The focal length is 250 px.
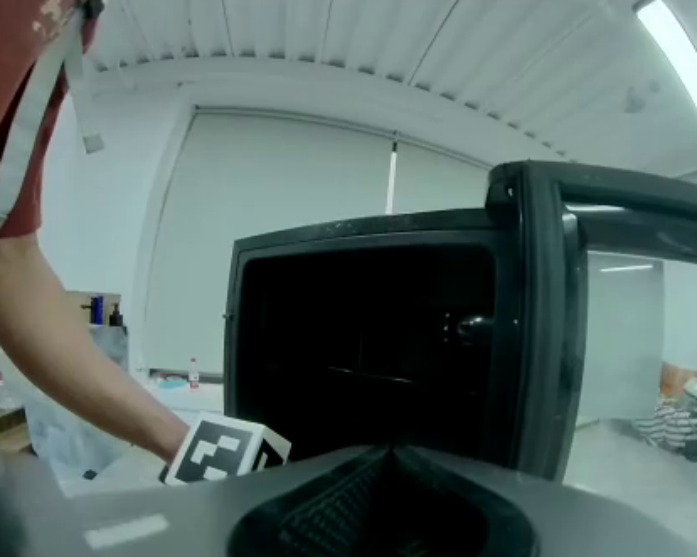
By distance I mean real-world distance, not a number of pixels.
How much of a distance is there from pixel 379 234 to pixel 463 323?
0.115m

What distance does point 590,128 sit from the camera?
1.610 metres

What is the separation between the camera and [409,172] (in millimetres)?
2112

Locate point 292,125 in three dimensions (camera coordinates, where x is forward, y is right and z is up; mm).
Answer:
(2005, -489, 1263)

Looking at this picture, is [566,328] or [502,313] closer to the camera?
[566,328]

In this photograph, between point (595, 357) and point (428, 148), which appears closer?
point (595, 357)

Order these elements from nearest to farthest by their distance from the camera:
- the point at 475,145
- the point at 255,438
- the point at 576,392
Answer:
the point at 576,392 → the point at 255,438 → the point at 475,145

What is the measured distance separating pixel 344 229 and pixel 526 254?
0.590 feet

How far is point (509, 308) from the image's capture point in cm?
15.7

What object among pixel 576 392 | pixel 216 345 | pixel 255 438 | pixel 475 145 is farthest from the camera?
pixel 475 145

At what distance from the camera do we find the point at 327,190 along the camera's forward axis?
6.490 ft

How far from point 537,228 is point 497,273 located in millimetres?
70

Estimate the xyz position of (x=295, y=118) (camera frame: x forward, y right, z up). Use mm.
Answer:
(2014, -470, 1333)

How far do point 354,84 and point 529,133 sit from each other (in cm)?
172.7

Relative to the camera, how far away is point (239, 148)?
6.276ft

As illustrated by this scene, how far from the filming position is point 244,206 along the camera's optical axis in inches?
73.25

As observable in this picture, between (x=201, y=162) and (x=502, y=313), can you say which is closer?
(x=502, y=313)

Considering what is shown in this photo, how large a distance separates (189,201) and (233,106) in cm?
88.1

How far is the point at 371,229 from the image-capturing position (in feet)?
0.800

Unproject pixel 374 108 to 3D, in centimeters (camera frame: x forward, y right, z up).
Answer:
(192.4, 16.7, 139.4)

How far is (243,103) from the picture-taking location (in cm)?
192.1

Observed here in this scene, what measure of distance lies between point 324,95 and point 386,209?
104.6 cm

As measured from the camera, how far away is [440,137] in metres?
2.082
